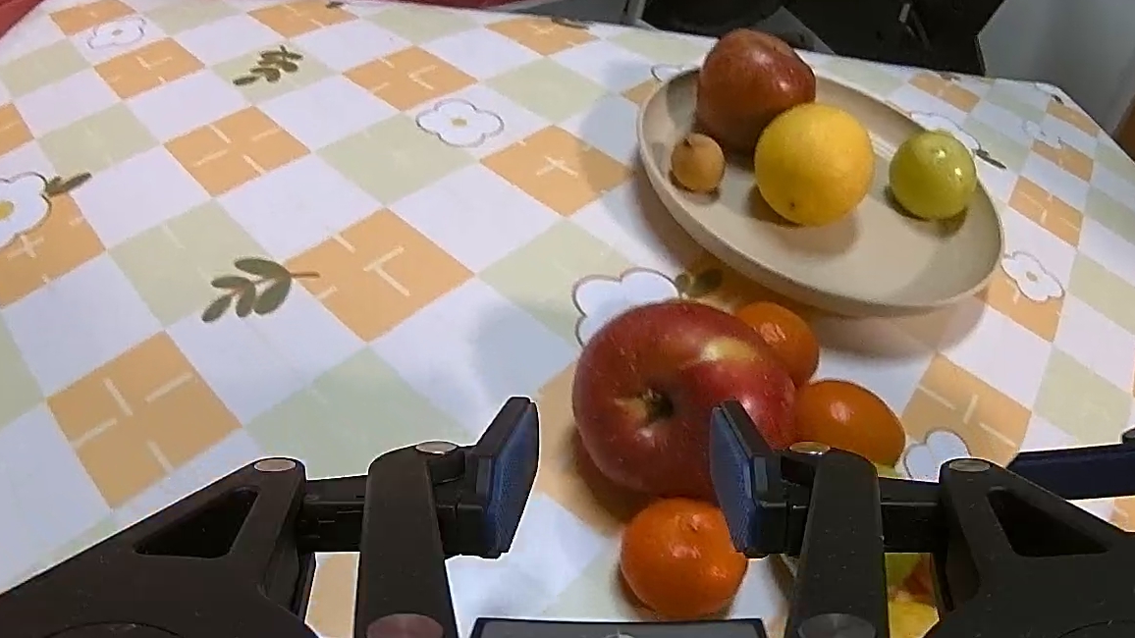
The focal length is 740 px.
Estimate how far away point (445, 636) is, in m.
0.061
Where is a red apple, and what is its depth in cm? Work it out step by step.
Location: (654, 375)
Opposite edges: (590, 457), (760, 340)
Apparent size = sqrt((760 - 590)^2 + (457 - 340)^2) = 206 px
Actual size: about 6.1 cm
Depth = focal length * actual size / apparent size = 740 * 6.1 / 206 = 21.9 cm
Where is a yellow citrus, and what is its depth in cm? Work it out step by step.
Location: (812, 153)
Opposite edges: (814, 103), (814, 225)
Apparent size = 225 - 103 = 122 px
Actual size: about 5.6 cm
Depth = focal length * actual size / apparent size = 740 * 5.6 / 122 = 34.0 cm
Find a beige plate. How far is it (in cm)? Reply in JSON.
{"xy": [878, 259], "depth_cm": 34.5}
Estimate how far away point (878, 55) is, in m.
1.317
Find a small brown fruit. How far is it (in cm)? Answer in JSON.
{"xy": [697, 158], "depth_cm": 34.2}
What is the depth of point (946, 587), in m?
0.081
